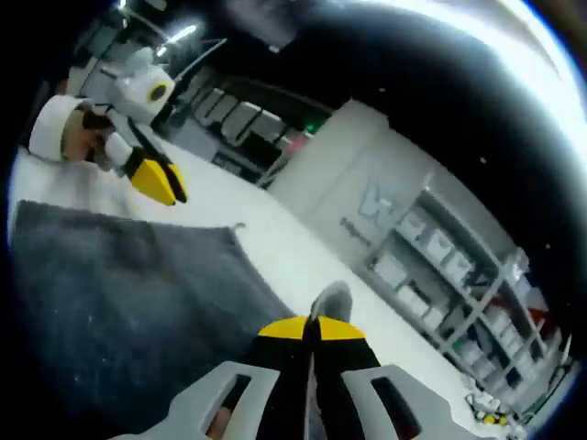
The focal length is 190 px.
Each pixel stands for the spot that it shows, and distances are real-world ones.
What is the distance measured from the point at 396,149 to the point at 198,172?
2754 millimetres

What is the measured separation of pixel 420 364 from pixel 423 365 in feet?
0.088

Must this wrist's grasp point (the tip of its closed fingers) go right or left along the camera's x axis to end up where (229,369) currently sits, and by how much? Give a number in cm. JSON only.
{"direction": "left", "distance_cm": 3.8}

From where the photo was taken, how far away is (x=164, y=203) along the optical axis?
0.466ft

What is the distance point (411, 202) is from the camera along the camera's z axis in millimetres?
1804

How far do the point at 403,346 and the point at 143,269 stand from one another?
65.2 cm

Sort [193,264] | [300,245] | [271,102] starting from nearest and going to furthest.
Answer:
[193,264], [300,245], [271,102]

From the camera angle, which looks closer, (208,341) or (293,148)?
(208,341)

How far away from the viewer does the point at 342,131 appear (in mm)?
2531

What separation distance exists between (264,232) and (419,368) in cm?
60.7

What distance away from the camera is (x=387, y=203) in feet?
8.109

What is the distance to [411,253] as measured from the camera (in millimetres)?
2310

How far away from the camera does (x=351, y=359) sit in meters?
0.062

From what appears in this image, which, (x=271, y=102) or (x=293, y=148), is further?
(x=271, y=102)

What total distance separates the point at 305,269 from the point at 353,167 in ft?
7.990

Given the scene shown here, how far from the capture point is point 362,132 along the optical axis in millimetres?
2459

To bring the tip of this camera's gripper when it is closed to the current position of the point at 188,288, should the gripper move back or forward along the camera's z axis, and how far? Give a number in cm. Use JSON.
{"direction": "forward", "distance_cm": 3.8}

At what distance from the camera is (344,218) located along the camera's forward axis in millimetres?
2614

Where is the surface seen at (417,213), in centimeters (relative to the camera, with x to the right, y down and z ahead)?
(148.3, -19.3, 227.7)

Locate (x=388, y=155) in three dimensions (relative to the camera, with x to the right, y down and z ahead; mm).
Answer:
(1190, -1046, 2496)

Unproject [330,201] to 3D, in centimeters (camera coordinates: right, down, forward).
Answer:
(34.3, -36.8, 267.4)

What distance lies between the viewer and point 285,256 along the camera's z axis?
0.468 m

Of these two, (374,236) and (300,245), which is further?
(374,236)

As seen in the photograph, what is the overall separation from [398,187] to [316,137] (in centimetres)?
136.8

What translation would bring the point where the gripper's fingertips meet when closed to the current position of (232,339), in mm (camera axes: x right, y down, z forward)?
(-81, 51, 25)

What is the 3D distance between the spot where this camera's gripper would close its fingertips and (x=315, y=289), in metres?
0.305

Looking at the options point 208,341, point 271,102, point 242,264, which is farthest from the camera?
point 271,102
